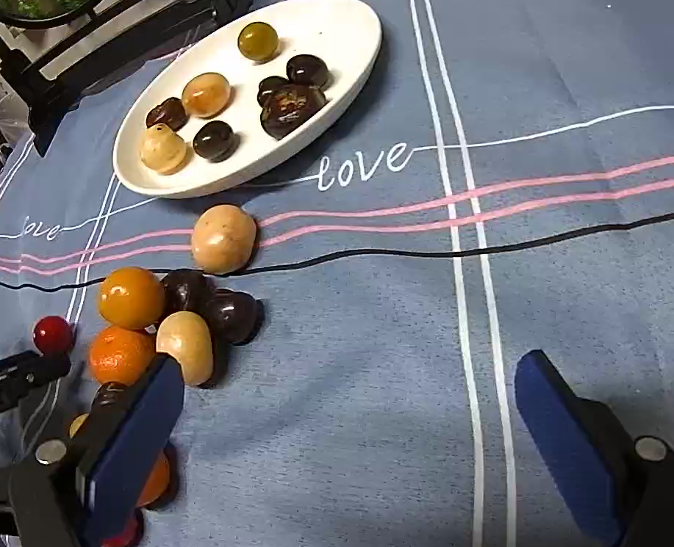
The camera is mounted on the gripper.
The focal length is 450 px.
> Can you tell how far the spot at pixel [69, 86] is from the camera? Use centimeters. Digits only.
54.6
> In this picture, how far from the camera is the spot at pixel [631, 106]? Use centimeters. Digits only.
20.7
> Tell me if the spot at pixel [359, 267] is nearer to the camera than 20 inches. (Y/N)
Y
